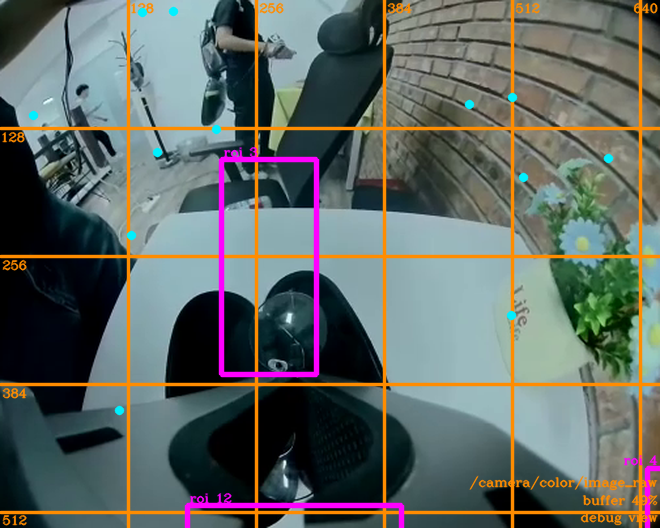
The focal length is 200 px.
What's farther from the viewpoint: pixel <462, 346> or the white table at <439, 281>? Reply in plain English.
The white table at <439, 281> is the more distant one.
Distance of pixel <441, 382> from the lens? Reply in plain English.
Around 150 millimeters.
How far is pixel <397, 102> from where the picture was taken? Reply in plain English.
Pixel <397, 102> sits about 768 millimeters away.
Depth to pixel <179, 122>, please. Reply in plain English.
I'd say 1675 millimeters.
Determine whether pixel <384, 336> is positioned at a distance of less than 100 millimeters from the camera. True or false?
False
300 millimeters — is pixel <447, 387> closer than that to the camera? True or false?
True
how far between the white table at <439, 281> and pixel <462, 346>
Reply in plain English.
That's roughly 73 millimeters.
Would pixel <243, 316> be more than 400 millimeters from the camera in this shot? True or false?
False
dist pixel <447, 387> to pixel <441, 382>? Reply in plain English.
approx 8 millimeters
